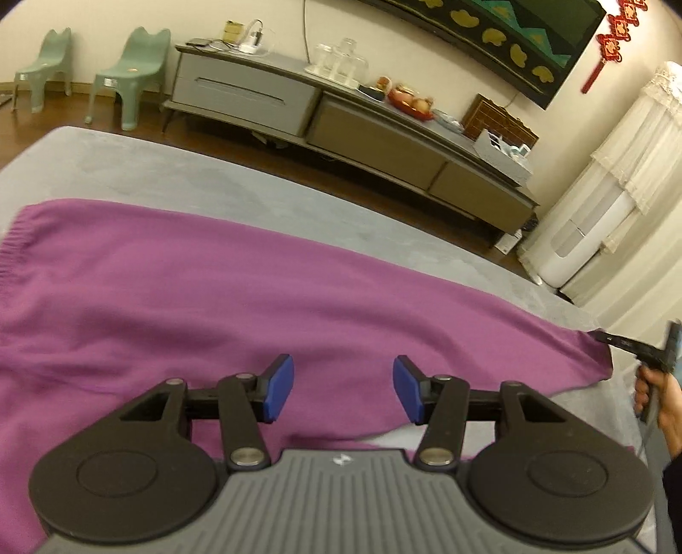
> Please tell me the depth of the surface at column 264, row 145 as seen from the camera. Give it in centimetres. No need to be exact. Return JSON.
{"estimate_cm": 146}
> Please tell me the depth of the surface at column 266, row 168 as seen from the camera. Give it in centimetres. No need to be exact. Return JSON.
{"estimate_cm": 134}
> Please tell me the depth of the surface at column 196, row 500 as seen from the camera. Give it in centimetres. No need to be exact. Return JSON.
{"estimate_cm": 5}
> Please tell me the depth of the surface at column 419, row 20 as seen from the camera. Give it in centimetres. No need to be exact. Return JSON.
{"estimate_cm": 107}
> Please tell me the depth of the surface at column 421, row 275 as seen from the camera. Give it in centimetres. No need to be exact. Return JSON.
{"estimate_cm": 42}
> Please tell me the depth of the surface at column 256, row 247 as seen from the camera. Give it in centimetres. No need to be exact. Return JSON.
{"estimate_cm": 33}
